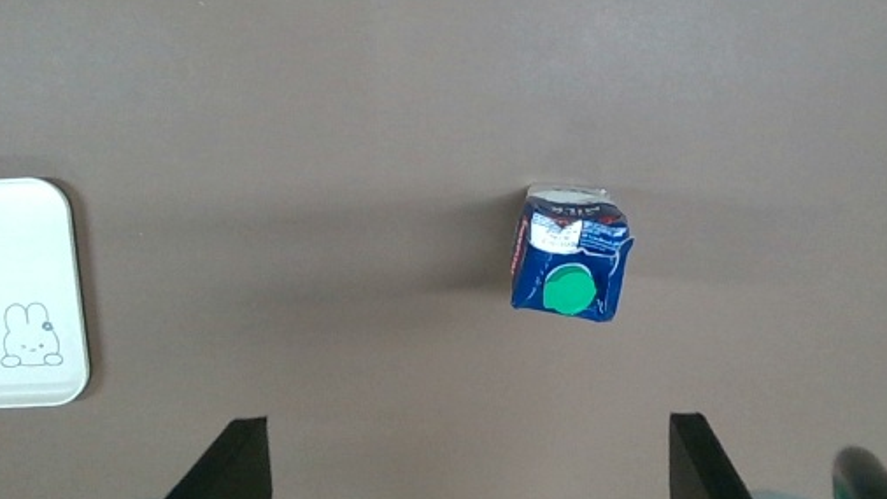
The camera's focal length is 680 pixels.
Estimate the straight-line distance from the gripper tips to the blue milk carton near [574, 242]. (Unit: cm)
27.2 cm
